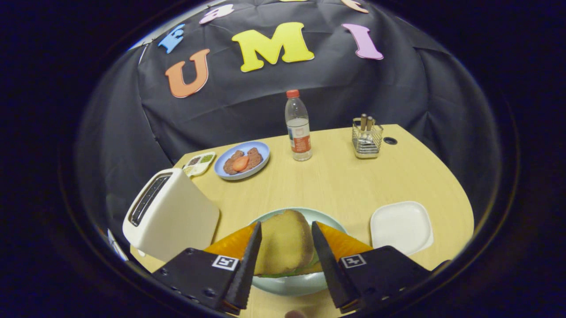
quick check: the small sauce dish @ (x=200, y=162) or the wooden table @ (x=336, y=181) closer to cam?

the wooden table

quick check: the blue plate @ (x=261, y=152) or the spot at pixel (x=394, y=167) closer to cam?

the spot at pixel (x=394, y=167)

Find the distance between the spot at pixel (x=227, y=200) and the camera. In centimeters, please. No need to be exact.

36 centimeters

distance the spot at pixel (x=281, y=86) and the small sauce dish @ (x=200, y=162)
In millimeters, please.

556 millimeters

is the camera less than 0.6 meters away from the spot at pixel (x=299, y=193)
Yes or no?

yes

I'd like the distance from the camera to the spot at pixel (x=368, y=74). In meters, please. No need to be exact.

0.50 meters

